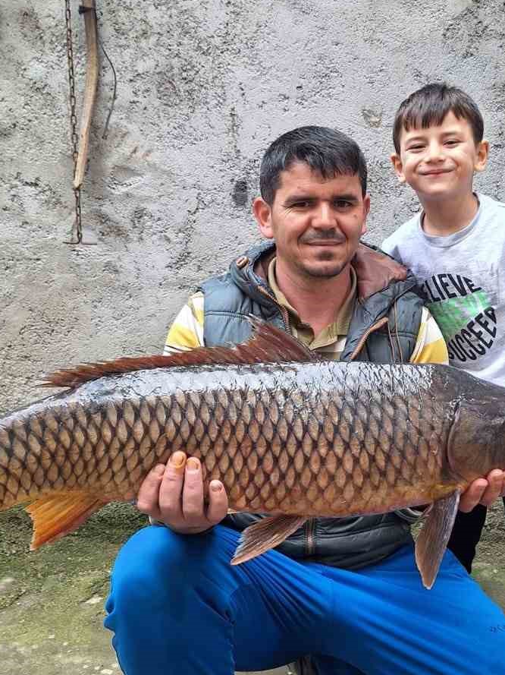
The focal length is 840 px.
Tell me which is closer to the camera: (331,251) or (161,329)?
(331,251)

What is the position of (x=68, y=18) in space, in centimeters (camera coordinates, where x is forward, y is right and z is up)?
(358, -77, 134)

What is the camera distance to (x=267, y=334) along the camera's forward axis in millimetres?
2056

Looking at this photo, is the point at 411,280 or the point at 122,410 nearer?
the point at 122,410

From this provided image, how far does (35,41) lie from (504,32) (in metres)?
1.99

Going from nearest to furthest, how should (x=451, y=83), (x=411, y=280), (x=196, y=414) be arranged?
(x=196, y=414) → (x=411, y=280) → (x=451, y=83)

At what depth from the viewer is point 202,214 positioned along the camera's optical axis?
12.1 ft

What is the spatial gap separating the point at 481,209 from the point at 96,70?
70.7 inches

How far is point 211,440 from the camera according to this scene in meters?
1.92

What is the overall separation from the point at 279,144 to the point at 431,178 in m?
0.55

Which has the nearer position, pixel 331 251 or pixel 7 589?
pixel 331 251

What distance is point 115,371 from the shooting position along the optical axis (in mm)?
2020

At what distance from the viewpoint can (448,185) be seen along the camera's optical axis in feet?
8.44

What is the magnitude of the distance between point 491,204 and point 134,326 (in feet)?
5.66

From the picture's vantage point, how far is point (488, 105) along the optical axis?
3.52 m

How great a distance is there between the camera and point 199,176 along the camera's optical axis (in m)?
3.66

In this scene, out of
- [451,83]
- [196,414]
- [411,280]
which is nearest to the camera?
[196,414]

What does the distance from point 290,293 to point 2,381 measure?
1.95m

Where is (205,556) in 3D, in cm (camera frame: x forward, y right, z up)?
(199, -11, -51)

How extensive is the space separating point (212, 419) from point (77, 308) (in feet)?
6.61

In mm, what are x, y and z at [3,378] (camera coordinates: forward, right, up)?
(3861, -1113, -182)

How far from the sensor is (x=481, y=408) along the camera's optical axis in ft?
6.40

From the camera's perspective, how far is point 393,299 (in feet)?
7.61
